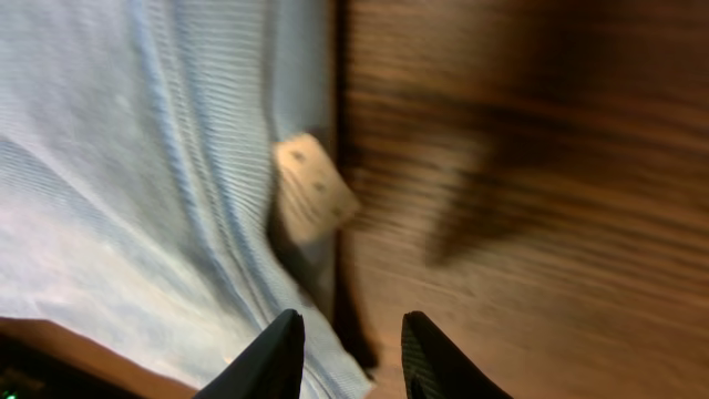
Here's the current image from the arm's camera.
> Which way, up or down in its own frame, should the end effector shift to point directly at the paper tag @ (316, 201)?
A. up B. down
A
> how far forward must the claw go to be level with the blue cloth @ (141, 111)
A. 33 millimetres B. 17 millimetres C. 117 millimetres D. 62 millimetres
A
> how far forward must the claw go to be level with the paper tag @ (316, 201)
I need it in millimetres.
20 millimetres
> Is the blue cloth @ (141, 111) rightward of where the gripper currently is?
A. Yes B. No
B
